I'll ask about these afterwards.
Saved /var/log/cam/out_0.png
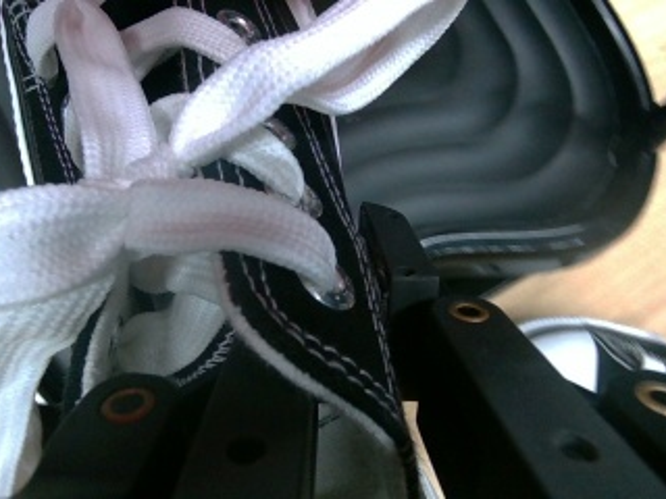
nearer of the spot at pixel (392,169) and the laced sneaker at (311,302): The laced sneaker at (311,302).
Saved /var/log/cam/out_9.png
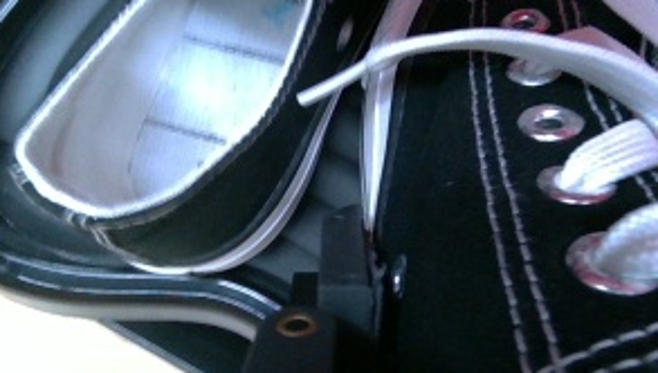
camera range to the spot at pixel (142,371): 247 millimetres.
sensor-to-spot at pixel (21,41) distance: 189 millimetres.
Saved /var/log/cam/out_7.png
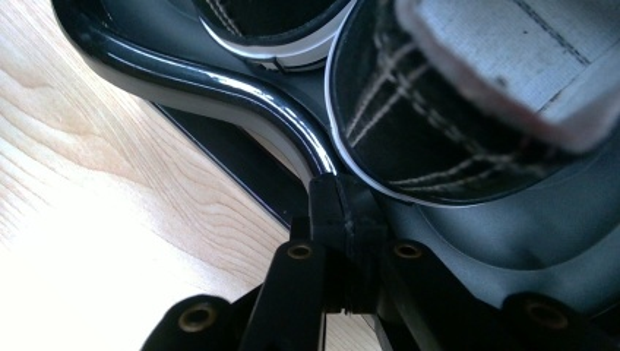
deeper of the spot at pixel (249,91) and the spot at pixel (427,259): The spot at pixel (249,91).
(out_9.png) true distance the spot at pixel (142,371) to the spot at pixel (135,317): 101 millimetres.
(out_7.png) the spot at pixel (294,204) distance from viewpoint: 216 millimetres.
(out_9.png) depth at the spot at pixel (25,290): 163 millimetres.
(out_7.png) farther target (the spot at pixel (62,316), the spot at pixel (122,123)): The spot at pixel (122,123).
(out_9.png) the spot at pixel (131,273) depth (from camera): 167 millimetres.
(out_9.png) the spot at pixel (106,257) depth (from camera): 169 millimetres.
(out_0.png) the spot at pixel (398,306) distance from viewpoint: 85 millimetres.
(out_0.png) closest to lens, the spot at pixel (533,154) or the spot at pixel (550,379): The spot at pixel (550,379).
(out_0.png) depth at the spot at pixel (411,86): 219 millimetres.
